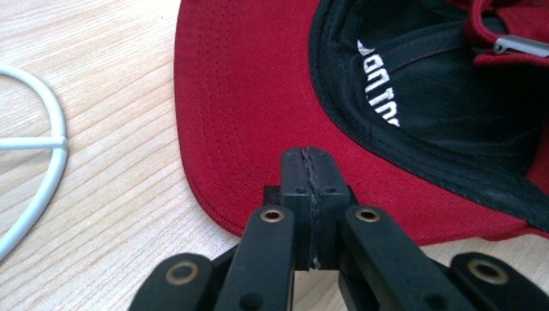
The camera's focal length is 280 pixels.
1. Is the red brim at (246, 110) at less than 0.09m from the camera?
no
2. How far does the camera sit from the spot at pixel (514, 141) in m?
0.138m
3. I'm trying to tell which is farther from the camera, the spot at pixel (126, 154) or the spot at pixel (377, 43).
the spot at pixel (377, 43)
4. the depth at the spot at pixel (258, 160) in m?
0.119m
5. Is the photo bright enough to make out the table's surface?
Yes, the light is good enough to see the wood grain on the table.
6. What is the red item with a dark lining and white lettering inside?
A baseball cap
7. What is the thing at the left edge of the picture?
It is a thin, white, curved loop with a straight bar joining it, lying on the table.
